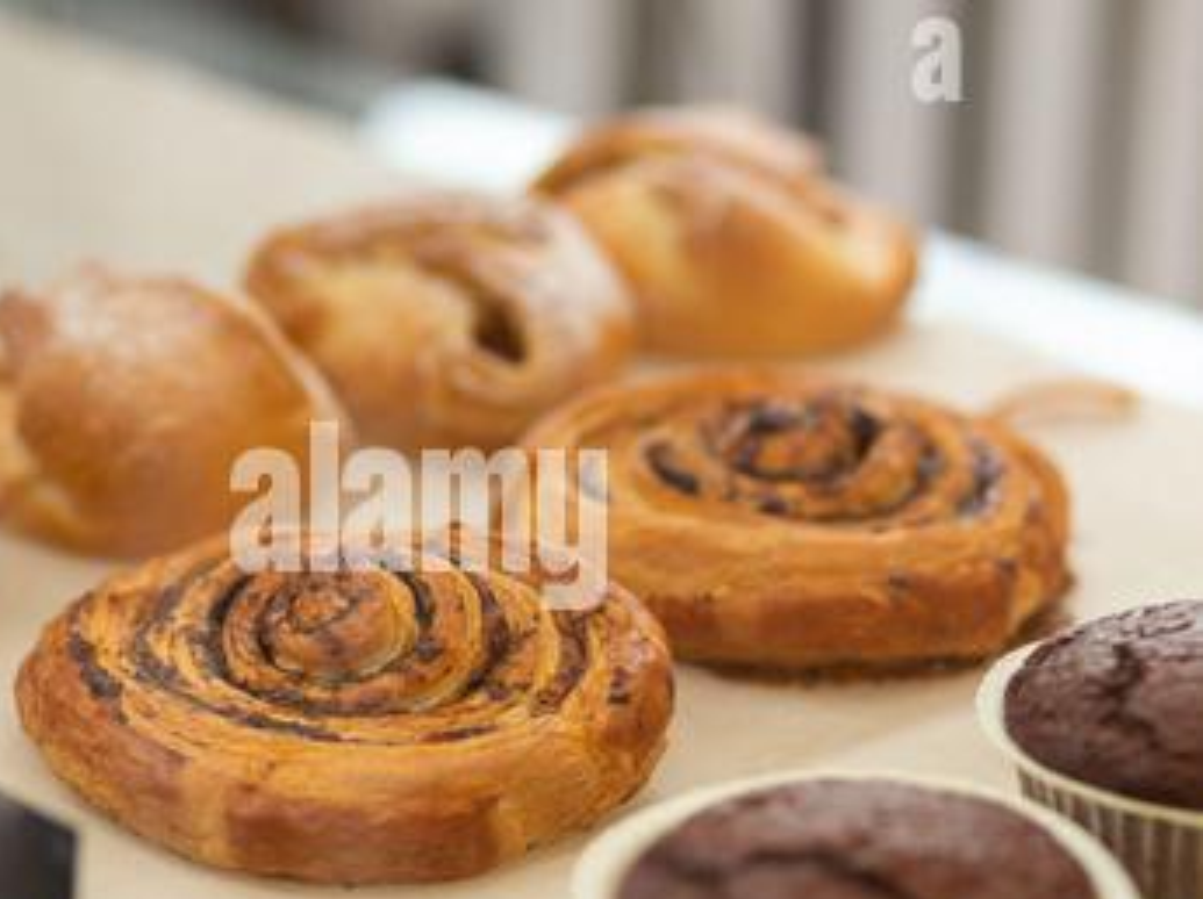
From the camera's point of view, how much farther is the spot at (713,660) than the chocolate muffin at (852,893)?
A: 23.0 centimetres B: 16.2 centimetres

B

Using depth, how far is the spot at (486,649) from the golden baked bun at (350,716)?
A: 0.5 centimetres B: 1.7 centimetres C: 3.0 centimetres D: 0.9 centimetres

C

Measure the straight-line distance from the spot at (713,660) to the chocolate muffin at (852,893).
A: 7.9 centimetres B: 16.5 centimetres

B

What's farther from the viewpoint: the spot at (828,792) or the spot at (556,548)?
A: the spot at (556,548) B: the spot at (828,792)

A

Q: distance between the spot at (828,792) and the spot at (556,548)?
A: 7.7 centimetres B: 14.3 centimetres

B

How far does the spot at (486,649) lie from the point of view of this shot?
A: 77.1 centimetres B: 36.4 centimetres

A

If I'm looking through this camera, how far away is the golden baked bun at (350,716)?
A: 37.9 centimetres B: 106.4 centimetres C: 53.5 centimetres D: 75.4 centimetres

D

